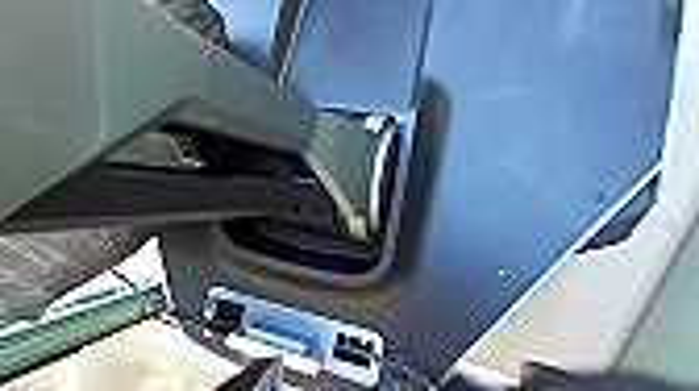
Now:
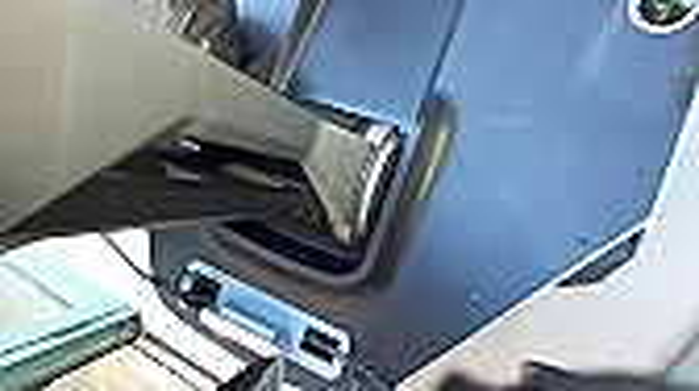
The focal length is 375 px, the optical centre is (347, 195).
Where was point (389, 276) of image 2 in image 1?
[410, 267]
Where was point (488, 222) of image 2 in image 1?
[501, 195]
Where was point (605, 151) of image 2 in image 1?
[603, 104]
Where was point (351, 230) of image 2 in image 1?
[366, 225]
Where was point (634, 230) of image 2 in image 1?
[650, 176]
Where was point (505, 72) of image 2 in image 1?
[489, 47]
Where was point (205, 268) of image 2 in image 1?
[226, 292]
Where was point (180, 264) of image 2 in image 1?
[201, 292]
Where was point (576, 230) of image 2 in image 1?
[590, 187]
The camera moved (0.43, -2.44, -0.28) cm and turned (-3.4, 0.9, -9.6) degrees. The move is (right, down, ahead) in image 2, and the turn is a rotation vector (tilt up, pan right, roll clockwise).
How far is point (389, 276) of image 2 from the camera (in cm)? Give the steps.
Match in image 1: (410, 267)
Lens distortion: small
Corrected for the turn = (410, 267) rotated by (3.4, -0.9, 9.6) degrees = (393, 253)
Parallax in y = 253 - 276 = -23 px
Pixels from centre = 253 - 195 = 58 px
Depth = (focal length * move down - pixels from centre * move ahead) / parallax = (375 * (-2.44) - 58 * (-0.28)) / (-23) = (-915 - (-16.24)) / (-23) = -898.76 / (-23) = 39.1 cm
